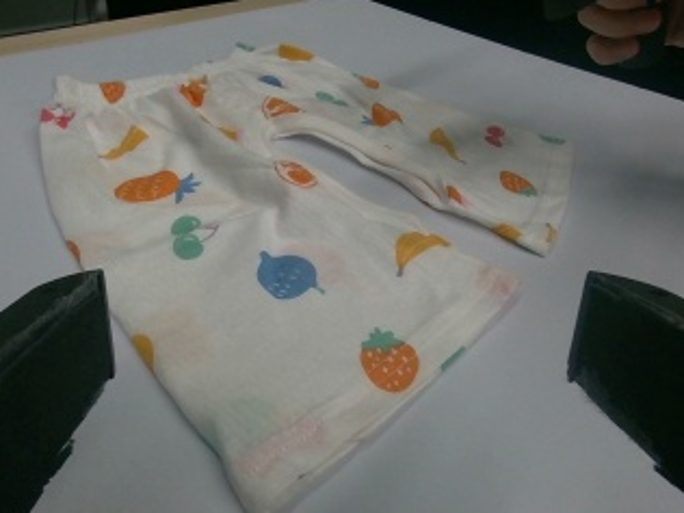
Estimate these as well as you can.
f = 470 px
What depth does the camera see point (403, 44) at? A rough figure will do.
Maybe 50 centimeters.

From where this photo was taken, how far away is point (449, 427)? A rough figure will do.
The depth is 17 centimeters.

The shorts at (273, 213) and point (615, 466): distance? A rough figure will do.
It comes to 17 centimeters.

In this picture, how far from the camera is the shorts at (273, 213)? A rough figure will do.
Its depth is about 23 centimeters.

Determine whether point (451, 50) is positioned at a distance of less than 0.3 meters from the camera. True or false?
False.

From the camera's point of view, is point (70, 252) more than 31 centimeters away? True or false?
False.

